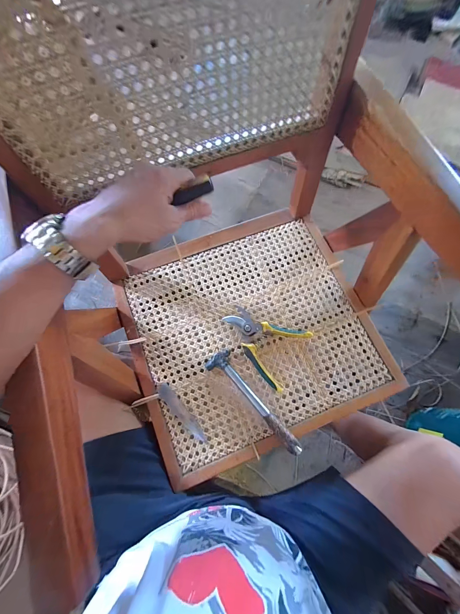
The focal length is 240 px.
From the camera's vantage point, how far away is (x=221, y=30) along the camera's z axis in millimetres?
268

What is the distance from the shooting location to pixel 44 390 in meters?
0.245

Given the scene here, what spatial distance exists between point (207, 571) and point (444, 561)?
917 mm

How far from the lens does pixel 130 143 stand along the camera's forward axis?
32.8 cm

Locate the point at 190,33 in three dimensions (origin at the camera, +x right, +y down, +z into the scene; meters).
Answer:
(-0.043, -0.295, 0.263)

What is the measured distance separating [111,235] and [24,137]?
0.178 meters

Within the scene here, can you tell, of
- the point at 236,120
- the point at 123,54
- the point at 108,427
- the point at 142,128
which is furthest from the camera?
the point at 108,427

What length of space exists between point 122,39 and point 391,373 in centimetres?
65.3

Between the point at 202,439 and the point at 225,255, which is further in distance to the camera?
the point at 225,255

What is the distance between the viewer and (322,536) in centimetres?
42.2

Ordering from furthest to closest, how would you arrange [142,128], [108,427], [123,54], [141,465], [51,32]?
[141,465], [108,427], [142,128], [123,54], [51,32]

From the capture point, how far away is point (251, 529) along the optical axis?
31.8cm

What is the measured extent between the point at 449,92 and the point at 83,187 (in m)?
2.028

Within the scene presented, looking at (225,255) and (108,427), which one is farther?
(225,255)

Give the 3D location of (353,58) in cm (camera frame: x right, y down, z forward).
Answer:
(17.2, -34.6, 33.8)

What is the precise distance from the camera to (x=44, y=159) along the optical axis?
30.9 cm

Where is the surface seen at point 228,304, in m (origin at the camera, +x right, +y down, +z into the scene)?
(-0.003, -0.005, 0.541)

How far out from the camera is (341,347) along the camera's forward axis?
1.700ft

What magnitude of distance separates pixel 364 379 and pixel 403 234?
0.288 metres

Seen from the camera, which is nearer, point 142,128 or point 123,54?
point 123,54

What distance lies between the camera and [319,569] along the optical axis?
0.409m

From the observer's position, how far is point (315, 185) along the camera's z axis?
1.722ft

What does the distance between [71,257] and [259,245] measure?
1.403 ft
